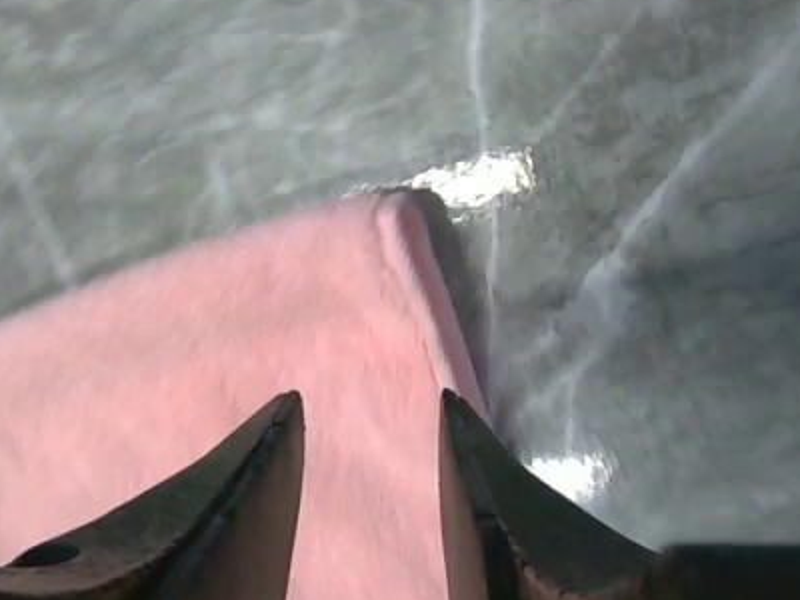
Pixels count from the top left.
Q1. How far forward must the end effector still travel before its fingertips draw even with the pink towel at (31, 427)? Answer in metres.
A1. 0.055

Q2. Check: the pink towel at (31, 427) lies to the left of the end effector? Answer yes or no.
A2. yes

